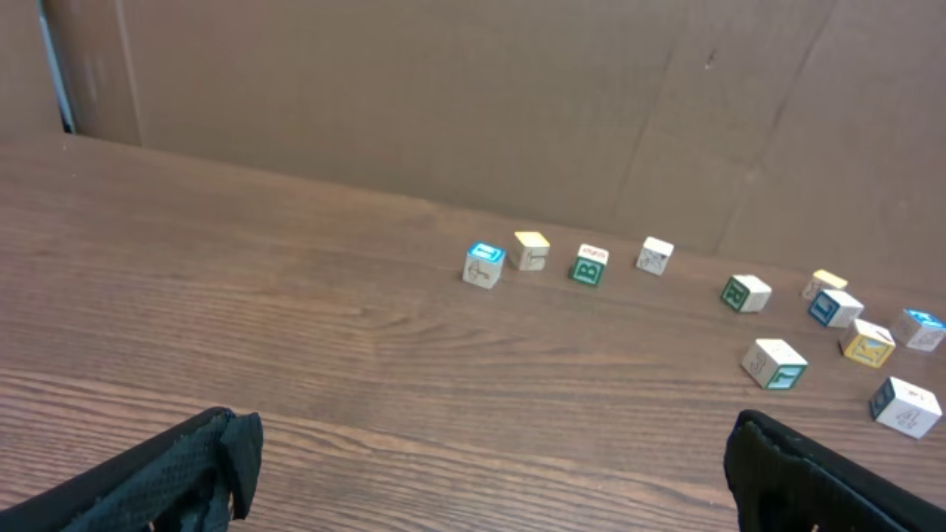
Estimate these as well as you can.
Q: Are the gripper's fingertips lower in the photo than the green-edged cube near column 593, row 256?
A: Yes.
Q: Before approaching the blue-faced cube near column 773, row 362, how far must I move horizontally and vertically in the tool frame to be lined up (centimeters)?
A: To center the blue-faced cube near column 773, row 362 on the tool axis, the gripper moves 24.7 centimeters to the right and 17.1 centimeters down.
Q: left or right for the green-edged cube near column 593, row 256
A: Going by the photo, right.
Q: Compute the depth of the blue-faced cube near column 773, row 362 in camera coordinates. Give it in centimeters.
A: The blue-faced cube near column 773, row 362 sits about 39.3 centimeters away.
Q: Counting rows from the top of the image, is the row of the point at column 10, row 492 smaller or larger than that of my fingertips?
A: The row number is larger for the point at column 10, row 492.
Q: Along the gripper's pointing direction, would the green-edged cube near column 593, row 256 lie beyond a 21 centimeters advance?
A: Yes.
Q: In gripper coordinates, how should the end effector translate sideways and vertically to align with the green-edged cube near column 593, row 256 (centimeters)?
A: Shift 12.2 centimeters to the right and 13.6 centimeters down.
